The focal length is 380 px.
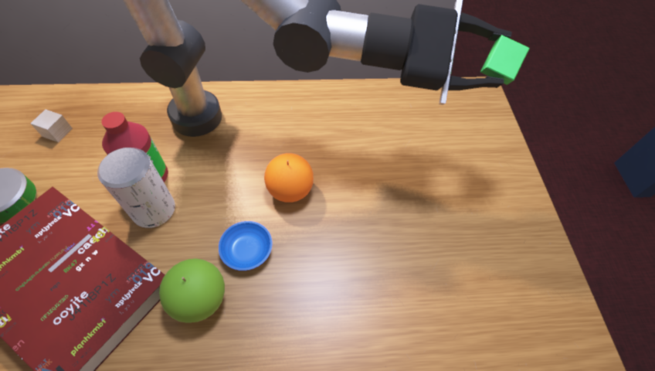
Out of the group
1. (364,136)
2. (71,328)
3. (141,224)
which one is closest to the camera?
(71,328)

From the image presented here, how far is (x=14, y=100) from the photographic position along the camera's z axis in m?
0.720

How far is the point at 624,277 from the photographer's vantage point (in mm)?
1583

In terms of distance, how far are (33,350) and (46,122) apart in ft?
1.239

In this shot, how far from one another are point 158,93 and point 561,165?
1.865m

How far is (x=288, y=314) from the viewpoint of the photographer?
52.9 cm

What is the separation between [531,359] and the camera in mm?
510

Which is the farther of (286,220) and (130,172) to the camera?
(286,220)

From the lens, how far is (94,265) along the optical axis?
1.712 ft

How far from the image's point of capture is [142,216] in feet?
1.821

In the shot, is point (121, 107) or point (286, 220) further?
point (121, 107)

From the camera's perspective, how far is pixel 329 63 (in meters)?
1.171

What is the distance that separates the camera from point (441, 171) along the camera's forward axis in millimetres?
670

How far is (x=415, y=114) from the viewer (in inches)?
29.13

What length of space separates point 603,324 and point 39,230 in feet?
2.649

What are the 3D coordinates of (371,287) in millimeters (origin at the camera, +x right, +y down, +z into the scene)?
(63, 147, 555)

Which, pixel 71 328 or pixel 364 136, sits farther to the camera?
pixel 364 136

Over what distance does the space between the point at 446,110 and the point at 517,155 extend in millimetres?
155

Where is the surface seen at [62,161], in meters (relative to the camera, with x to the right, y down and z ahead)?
(-0.448, -0.041, 0.651)

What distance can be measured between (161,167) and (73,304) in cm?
22.8

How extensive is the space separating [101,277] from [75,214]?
4.55 inches

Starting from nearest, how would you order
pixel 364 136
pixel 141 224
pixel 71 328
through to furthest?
1. pixel 71 328
2. pixel 141 224
3. pixel 364 136

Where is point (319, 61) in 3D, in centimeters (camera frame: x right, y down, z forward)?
(-1.0, -15.1, 46.9)
